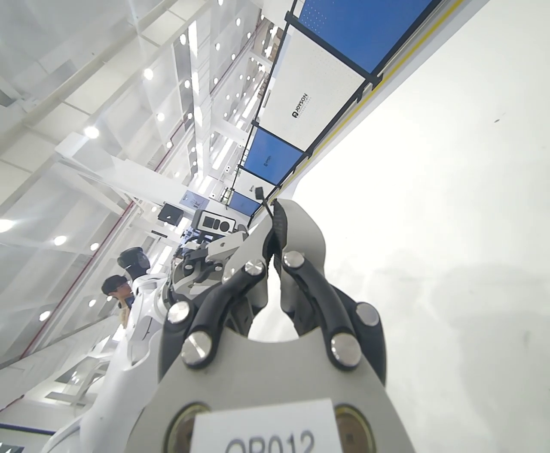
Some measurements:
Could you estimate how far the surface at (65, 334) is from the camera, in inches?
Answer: 233.7
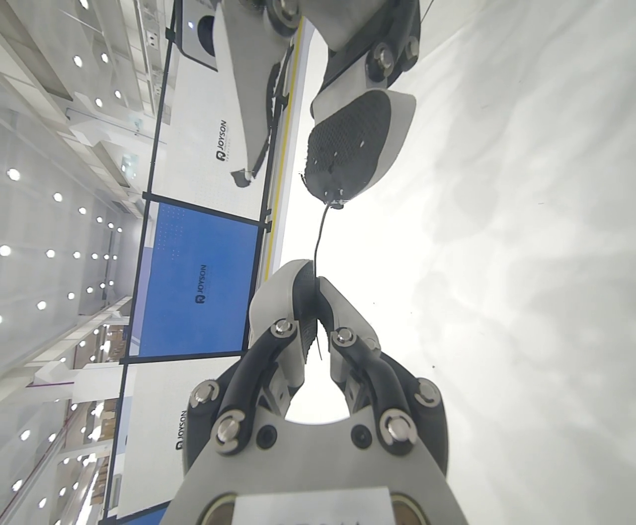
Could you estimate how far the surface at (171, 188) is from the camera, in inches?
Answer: 77.5
